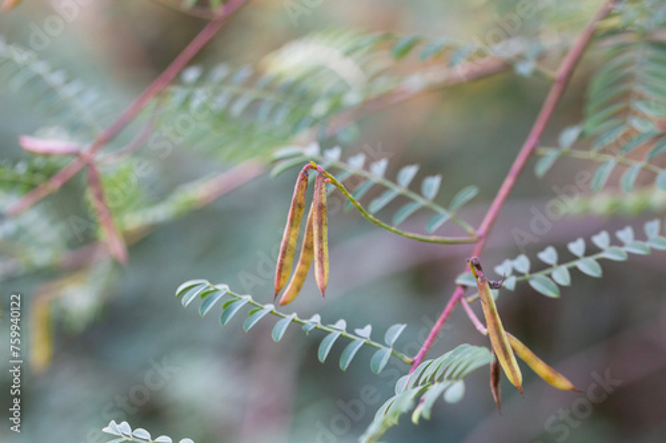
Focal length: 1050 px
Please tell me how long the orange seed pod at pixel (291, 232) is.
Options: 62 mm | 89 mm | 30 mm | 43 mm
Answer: 30 mm
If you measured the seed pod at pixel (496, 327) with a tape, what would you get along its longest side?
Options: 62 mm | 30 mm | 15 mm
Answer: 30 mm
